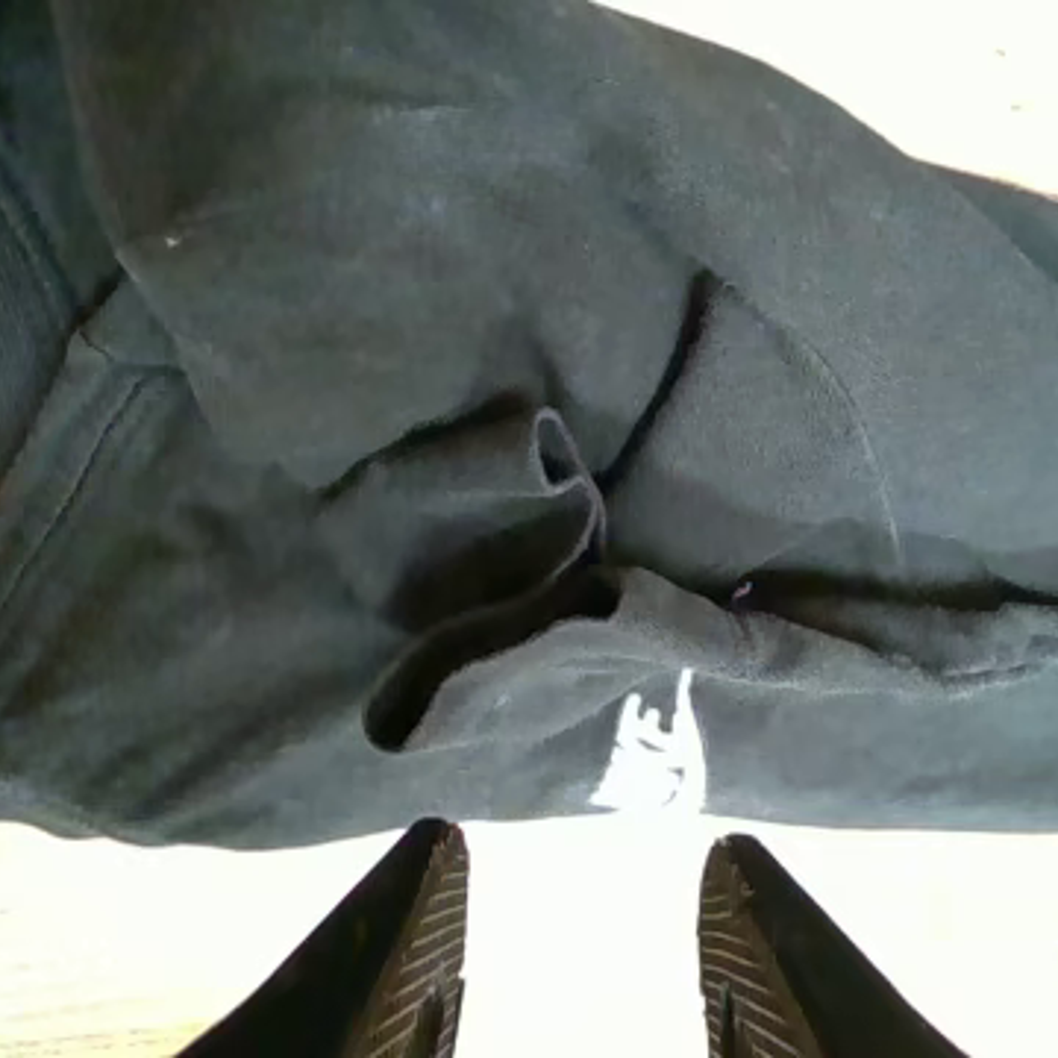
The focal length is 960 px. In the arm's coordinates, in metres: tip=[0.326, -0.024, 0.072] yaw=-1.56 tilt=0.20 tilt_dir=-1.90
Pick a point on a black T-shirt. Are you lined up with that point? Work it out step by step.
Black T-shirt: pixel (618, 454)
Where the gripper would land: (501, 507)
Offset right in the image ≈ 0.020 m
Offset up in the image ≈ 0.006 m
Image right, in the arm's axes = (cos(yaw), sin(yaw)) = (cos(-1.56), sin(-1.56)) = (0.011, -1.000)
Image up, in the arm's axes = (-sin(yaw), cos(yaw)) = (1.000, 0.011)
Move = offset right × image right + offset up × image up = 0.020 × (0.011, -1.000) + 0.006 × (1.000, 0.011) = (0.006, -0.020) m
Target = tip + move = (0.326, -0.024) + (0.006, -0.020) = (0.332, -0.044) m
Length of the move = √(0.006² + (-0.020)²) = 0.021 m
Lined up (within 0.02 m)? 0.021 ≥ 0.02, so no
